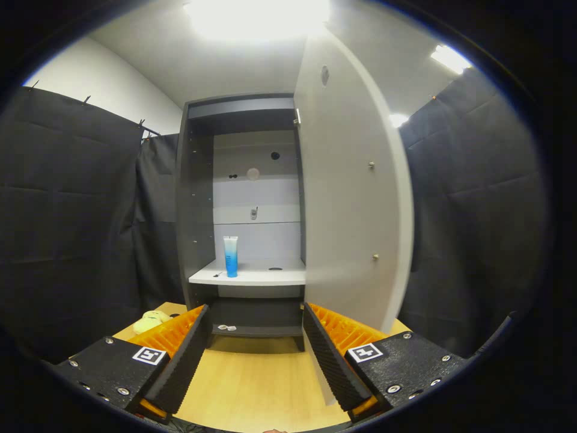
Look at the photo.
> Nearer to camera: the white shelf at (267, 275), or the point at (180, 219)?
point at (180, 219)
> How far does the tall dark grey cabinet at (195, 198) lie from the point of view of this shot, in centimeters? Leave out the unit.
55.5
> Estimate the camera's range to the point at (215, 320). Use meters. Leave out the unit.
0.510
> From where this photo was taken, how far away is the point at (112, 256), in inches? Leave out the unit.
29.1
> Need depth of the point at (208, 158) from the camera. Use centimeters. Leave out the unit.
68.5
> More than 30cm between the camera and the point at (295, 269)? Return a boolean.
True
